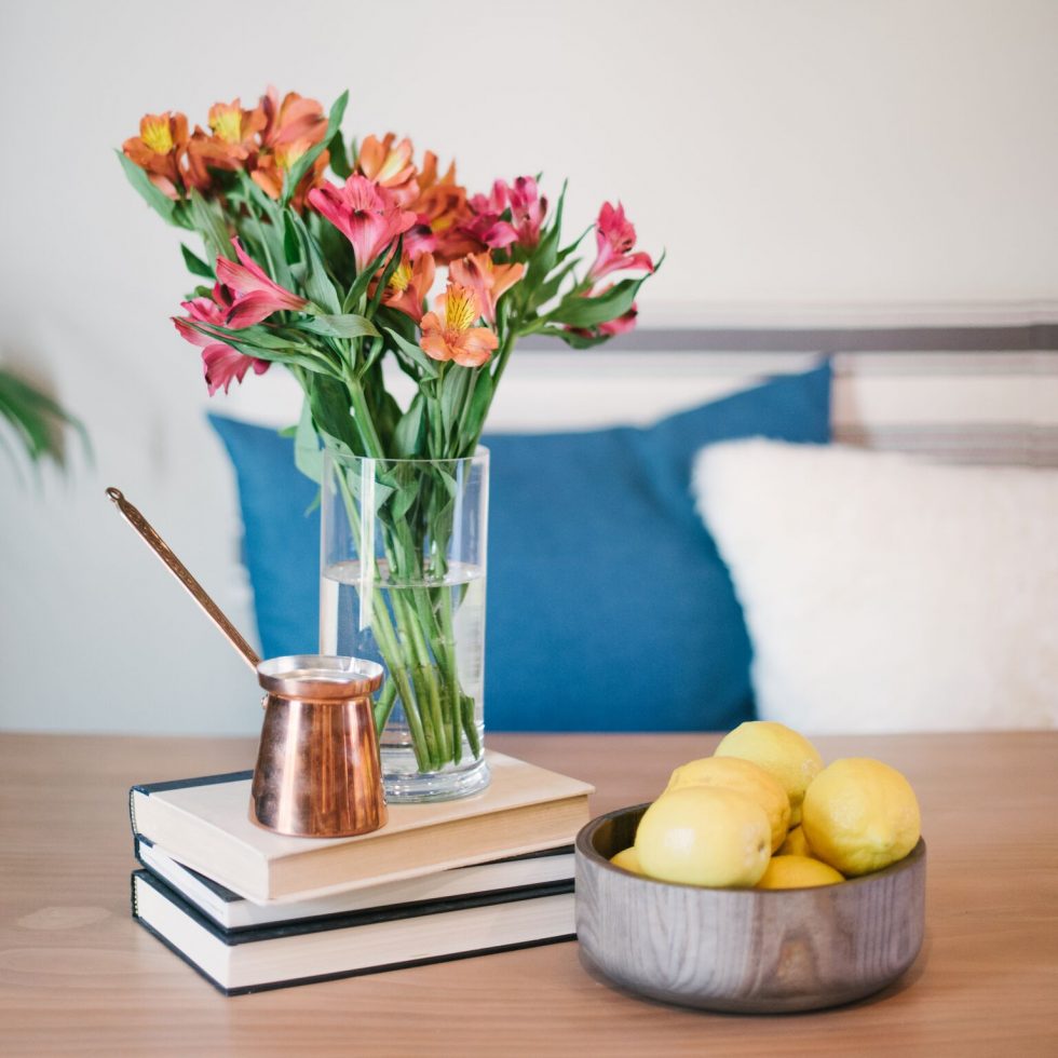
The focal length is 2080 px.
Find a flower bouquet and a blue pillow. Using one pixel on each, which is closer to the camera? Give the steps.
Flower bouquet: at (351, 353), depth ≈ 113.8 cm
Blue pillow: at (568, 567), depth ≈ 188.5 cm
Depths: 113.8 < 188.5
Closer to the camera: flower bouquet
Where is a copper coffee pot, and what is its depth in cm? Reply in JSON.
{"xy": [301, 724], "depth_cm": 108.1}
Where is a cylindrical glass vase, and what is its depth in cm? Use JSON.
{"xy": [410, 608], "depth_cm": 116.3}
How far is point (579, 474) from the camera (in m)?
1.96
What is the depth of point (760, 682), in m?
1.88
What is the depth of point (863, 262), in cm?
228.9
